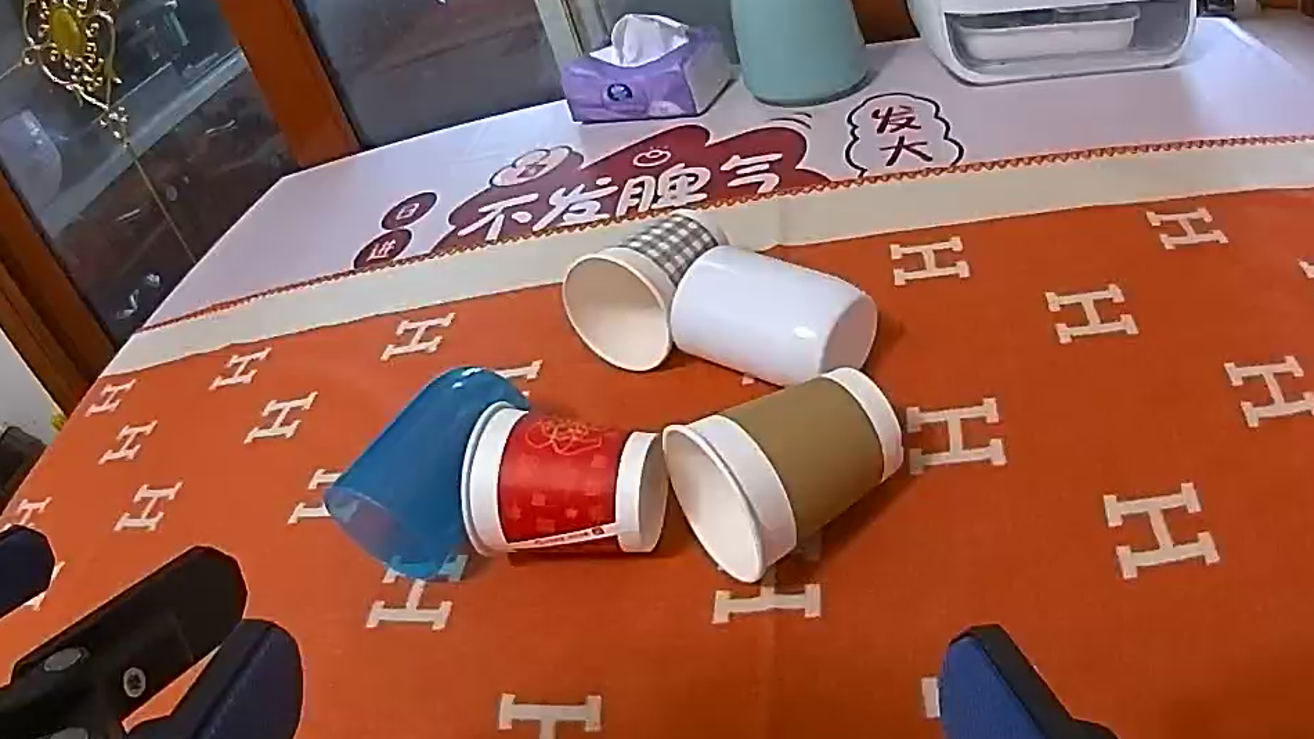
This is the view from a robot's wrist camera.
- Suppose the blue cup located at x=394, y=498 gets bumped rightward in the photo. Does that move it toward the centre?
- Yes
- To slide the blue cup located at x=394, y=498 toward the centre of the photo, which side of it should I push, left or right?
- Left
